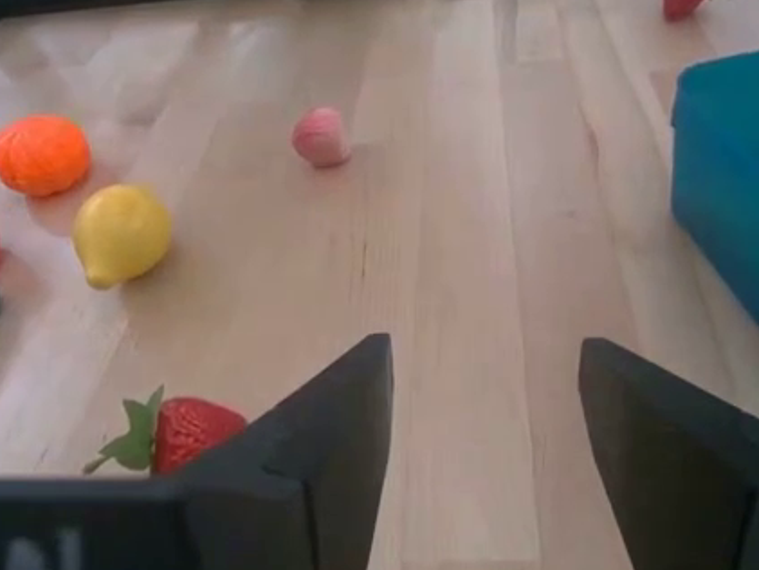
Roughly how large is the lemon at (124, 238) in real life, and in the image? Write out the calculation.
True size ≈ 4.6 cm
Opposite edges: (104, 188), (139, 275)
Apparent size = sqrt((139 - 104)^2 + (275 - 188)^2) = 94 px
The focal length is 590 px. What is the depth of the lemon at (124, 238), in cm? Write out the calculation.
Depth = focal length * true size / apparent size = 590 * 4.6 / 94 = 28.9 cm
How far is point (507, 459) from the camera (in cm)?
21.8
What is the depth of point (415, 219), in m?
0.310
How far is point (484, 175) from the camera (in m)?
0.327
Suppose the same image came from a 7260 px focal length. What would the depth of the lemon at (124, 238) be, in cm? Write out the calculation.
Depth = focal length * true size / apparent size = 7260 * 4.6 / 94 = 355.3 cm
